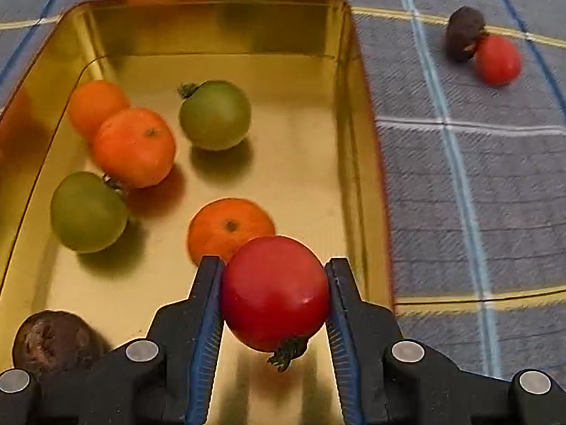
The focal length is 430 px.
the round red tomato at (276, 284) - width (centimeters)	2.8
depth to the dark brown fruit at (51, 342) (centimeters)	14.0
